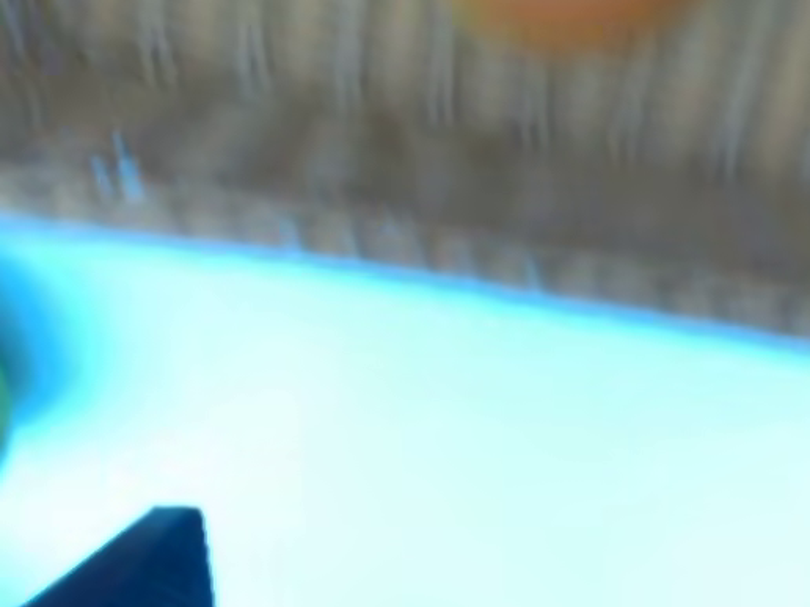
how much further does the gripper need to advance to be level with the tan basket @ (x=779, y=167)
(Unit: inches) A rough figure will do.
6 inches.
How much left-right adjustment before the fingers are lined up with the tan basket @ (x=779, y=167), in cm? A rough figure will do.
Right: 7 centimeters.
